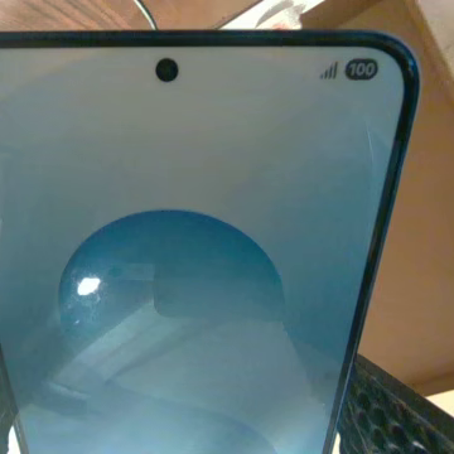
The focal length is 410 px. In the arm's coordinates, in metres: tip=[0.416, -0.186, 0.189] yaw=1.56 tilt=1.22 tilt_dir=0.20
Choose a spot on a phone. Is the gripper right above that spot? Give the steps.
Phone: at (174, 159)
Spot straight below the gripper: (178, 372)
Offset right in the picture ≈ 0.023 m
Offset up in the picture ≈ 0.027 m
Picture right, in the arm's axes = (cos(yaw), sin(yaw)) = (cos(1.56), sin(1.56)) = (0.011, 1.000)
Picture up, in the arm's axes = (-sin(yaw), cos(yaw)) = (-1.000, 0.011)
Move = offset right × picture right + offset up × picture up = 0.023 × (0.011, 1.000) + 0.027 × (-1.000, 0.011) = (-0.027, 0.023) m
New position = tip + move = (0.416, -0.186) + (-0.027, 0.023) = (0.389, -0.163) m
Distance to move = √((-0.027)² + 0.023²) = 0.035 m
Lined up (within 0.02 m)? 0.035 ≥ 0.02, so no
